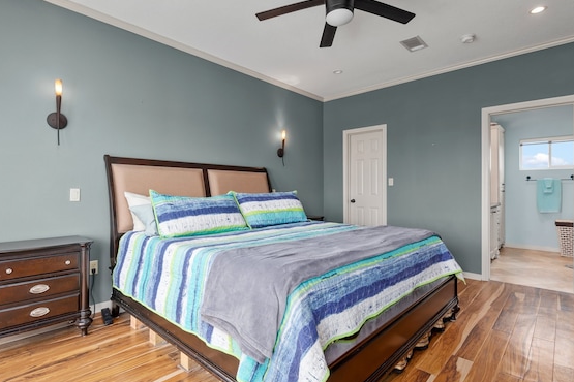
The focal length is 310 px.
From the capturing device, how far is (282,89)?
461 centimetres

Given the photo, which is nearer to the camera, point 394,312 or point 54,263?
point 394,312

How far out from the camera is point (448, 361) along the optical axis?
2.02 meters

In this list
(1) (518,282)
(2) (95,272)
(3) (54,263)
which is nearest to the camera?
(3) (54,263)

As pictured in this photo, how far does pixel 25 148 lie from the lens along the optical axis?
2393mm

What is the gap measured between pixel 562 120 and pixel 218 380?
6.64 m

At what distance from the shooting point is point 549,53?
11.1 feet

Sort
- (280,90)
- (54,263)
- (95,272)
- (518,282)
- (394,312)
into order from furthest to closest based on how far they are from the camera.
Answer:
(280,90), (518,282), (95,272), (54,263), (394,312)

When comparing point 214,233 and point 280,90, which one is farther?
point 280,90

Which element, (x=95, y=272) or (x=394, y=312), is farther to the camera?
(x=95, y=272)

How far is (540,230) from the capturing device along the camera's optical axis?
18.4 feet

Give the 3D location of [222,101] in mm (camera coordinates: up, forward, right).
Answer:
(1101, 3790, -790)

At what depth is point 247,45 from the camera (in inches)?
133

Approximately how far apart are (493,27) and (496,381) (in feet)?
10.0

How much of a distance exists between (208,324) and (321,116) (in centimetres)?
434

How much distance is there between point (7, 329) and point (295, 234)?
2034 mm

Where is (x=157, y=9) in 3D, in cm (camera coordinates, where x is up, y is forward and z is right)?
(160, 270, -114)

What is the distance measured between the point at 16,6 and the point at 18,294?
2164 mm

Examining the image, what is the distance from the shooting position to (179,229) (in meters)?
2.41

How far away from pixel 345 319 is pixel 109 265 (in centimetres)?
234

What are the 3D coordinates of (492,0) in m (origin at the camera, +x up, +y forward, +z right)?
(1.58, 2.56, 1.70)

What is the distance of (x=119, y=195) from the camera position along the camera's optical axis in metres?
2.80

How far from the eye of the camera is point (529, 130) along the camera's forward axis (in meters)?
5.69
